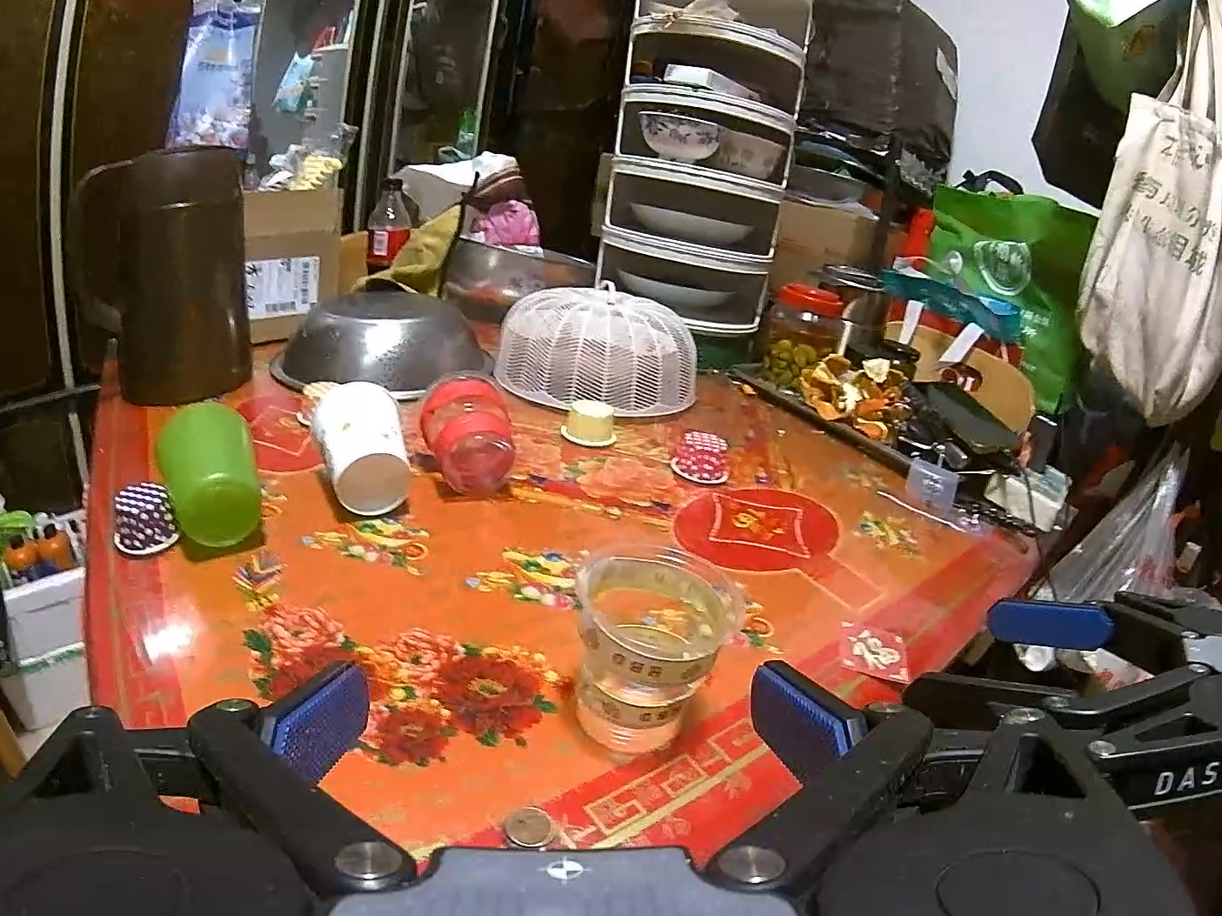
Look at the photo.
- If the brown jug at pixel <176, 274> were nudged toward the picture's centre line, which way would it travel, right or left?
= right
- Would an on-camera flash light the coin at pixel <529, 828> more strongly than the brown jug at pixel <176, 274>?
= yes
- First claim: the coin at pixel <529, 828> is closer to the camera than the brown jug at pixel <176, 274>. Second claim: the brown jug at pixel <176, 274> is closer to the camera than the coin at pixel <529, 828>. Which should be rejected, the second claim or the first claim?
= the second claim
- If you cut the picture in two and binned the half without the brown jug at pixel <176, 274>, which half, left or right, did you bin?
= right
- From this camera angle, which side of the coin at pixel <529, 828> should you avoid searching to find the green cup at pixel <209, 474>: left or right?
= right
- To slide the red cup at pixel <470, 432> until it touches the green cup at pixel <209, 474>, which way, right or left, must the red cup at pixel <470, 432> be pushed as seen in the image?
= left
